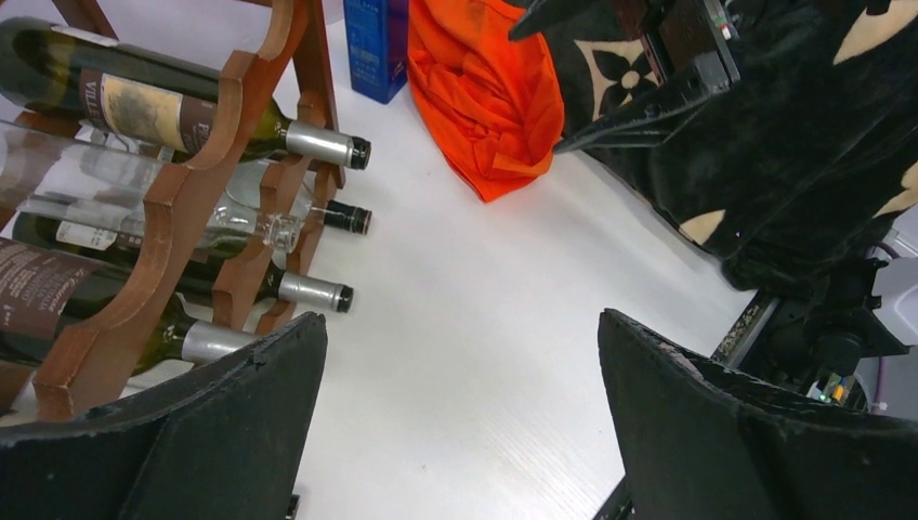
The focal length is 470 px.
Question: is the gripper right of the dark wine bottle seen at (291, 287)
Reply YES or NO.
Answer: YES

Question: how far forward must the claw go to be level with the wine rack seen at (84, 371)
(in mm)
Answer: 12 mm

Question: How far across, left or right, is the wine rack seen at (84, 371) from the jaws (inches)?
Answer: 6.5 in to the left

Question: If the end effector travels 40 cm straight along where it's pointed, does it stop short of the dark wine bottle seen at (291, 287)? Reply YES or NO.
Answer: NO

